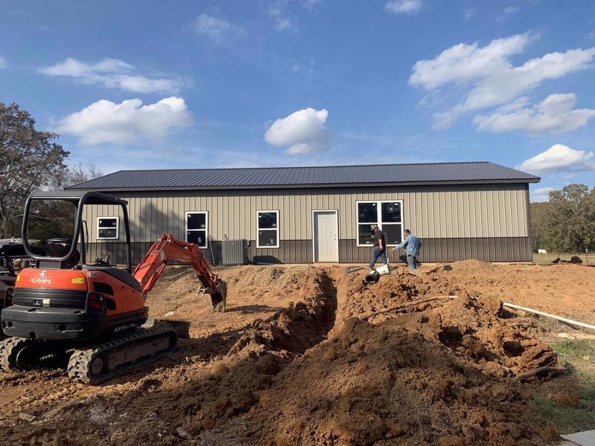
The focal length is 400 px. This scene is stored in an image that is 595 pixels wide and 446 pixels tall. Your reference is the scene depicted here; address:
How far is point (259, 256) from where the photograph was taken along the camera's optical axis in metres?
17.0

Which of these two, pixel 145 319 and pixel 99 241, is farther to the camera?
pixel 99 241

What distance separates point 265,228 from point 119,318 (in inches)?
460

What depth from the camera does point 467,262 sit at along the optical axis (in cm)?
1362

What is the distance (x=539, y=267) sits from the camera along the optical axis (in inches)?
520

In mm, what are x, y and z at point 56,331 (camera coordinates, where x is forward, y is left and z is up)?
(4996, 3032, -1359)

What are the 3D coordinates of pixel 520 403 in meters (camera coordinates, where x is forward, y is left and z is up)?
(3.93, -2.21, -1.78)

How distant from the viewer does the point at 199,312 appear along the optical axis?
10.4 m

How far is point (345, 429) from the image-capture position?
3.18 m

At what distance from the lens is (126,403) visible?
4309mm

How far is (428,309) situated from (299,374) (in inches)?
138

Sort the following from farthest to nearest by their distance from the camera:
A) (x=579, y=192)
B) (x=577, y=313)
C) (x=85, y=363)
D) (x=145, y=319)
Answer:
(x=579, y=192) → (x=577, y=313) → (x=145, y=319) → (x=85, y=363)

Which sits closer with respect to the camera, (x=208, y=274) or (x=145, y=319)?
(x=145, y=319)

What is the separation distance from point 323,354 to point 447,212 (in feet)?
44.1

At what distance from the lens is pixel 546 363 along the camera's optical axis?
16.2ft

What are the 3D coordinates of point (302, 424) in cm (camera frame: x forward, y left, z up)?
(335, -4, -170)

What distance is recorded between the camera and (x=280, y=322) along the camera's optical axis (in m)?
7.25

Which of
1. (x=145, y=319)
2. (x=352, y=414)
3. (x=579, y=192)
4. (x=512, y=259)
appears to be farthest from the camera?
(x=579, y=192)

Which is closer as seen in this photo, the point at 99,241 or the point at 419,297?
the point at 419,297

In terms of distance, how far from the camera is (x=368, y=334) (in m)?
5.42

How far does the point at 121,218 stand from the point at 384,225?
1157 cm

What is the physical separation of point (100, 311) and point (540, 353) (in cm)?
566

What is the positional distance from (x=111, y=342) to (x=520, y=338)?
5.67 meters
